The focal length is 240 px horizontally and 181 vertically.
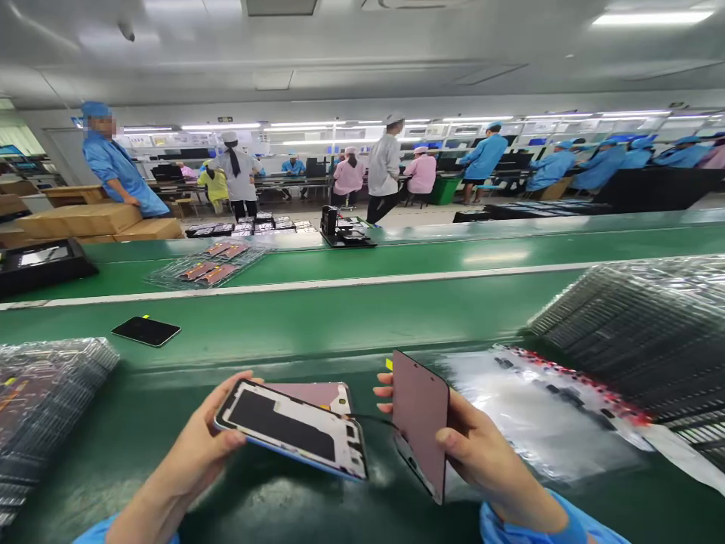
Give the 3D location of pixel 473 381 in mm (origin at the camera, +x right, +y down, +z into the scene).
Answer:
(181, 254, 485)

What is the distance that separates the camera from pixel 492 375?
1.632 ft

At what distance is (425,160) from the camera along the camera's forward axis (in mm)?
4202

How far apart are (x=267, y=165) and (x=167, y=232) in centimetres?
337.1

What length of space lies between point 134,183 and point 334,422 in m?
2.668

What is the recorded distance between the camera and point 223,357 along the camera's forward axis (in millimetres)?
429

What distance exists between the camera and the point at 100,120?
4.302 ft

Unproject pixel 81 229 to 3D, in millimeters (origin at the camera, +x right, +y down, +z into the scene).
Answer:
(-2056, -438, 1257)

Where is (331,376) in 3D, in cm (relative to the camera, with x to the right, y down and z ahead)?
(-5.8, 25.5, 43.7)

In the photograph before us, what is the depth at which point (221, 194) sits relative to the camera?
3423mm

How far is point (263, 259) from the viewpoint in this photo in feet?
2.801

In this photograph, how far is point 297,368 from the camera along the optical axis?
17.06 inches

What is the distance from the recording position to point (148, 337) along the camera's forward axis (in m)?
0.438

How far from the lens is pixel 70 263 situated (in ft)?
1.844
